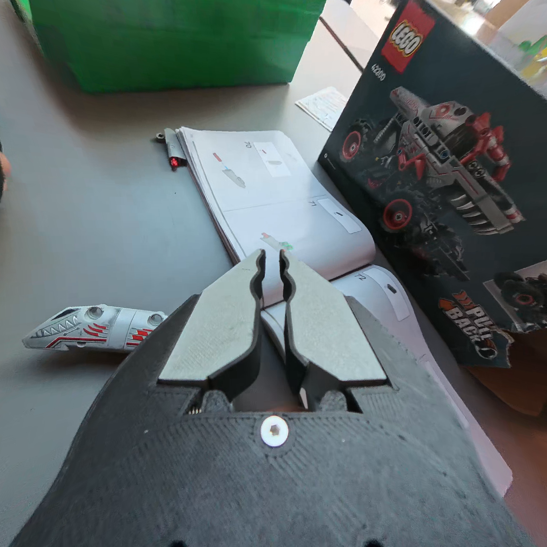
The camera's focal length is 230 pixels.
Query: Calculate the distance from the spot at x=34, y=482 to the spot at x=302, y=149.
A: 33.6 centimeters
B: 16.2 centimeters
Result: A: 33.6 centimeters
Query: Looking at this photo, what's the depth of the spot at x=87, y=337?
A: 4.5 centimeters
B: 12.3 centimeters
C: 2.7 centimeters
D: 7.5 centimeters
Result: B: 12.3 centimeters
Query: Which is nearer to us in this shot, the spot at x=135, y=161 or the spot at x=302, y=149?
A: the spot at x=302, y=149
B: the spot at x=135, y=161
Result: B: the spot at x=135, y=161
Query: In this picture, how far from the camera is the spot at x=34, y=482?
A: 6.7 centimeters
B: 10.6 centimeters
Result: B: 10.6 centimeters
Query: closer to camera: the spot at x=447, y=353 or the spot at x=251, y=261?
A: the spot at x=251, y=261
B: the spot at x=447, y=353
Result: A: the spot at x=251, y=261
Query: How far is the spot at x=92, y=162 to the spot at x=87, y=337?
A: 42.4 centimeters
B: 25.2 centimeters
C: 8.9 centimeters
D: 14.9 centimeters
Result: D: 14.9 centimeters
